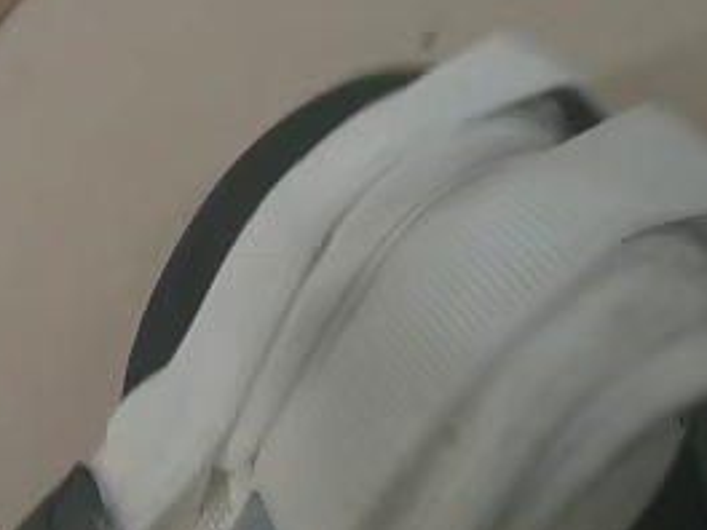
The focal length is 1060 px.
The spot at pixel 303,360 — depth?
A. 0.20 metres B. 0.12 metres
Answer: B
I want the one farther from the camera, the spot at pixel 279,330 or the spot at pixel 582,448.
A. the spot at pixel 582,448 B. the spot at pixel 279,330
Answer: B
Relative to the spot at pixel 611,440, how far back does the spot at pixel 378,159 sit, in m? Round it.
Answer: 0.03 metres
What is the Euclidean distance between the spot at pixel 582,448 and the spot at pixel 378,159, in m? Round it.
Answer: 0.05 metres
